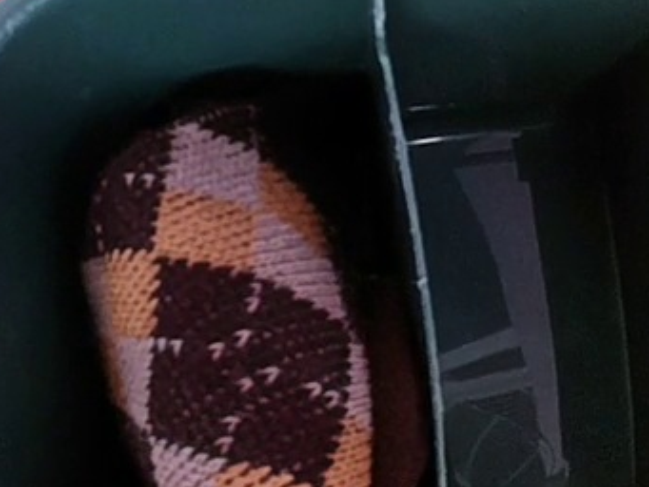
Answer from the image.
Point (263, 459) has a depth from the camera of 7.2 cm.
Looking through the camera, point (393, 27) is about 10.2 cm away.
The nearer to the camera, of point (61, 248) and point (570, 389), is point (61, 248).
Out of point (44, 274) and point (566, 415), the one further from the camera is point (566, 415).
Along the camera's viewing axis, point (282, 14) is 9.1 cm out.
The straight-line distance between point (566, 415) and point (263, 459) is 10.2 cm.
